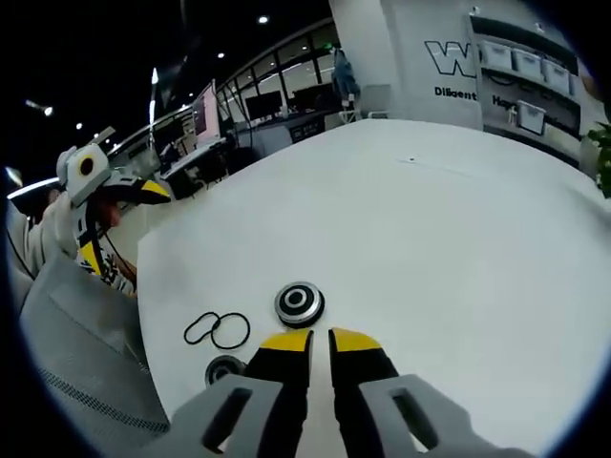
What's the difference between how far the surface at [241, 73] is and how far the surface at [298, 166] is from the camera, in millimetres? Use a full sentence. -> Measured from the camera, the surface at [241, 73] sits behind the surface at [298, 166] by 3053 millimeters.
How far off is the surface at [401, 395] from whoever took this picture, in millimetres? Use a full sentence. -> The surface at [401, 395] is at a depth of 45 millimeters.
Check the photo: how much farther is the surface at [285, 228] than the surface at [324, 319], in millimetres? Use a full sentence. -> Along the depth axis, the surface at [285, 228] lies beyond the surface at [324, 319] by 123 millimeters.
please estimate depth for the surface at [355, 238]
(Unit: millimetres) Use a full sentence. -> Along the camera's viewing axis, the surface at [355, 238] is 240 millimeters out.
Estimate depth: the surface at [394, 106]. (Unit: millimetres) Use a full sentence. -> The range from the camera to the surface at [394, 106] is 1779 millimeters.
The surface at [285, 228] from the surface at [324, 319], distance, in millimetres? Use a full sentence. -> The surface at [285, 228] and the surface at [324, 319] are 157 millimeters apart.
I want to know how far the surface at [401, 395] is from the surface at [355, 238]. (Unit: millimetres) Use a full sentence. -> The estimated distance from the surface at [355, 238] to the surface at [401, 395] is 202 millimeters.
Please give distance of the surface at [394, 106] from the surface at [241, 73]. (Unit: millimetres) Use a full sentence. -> Between the surface at [394, 106] and the surface at [241, 73], the distance is 4102 millimeters.
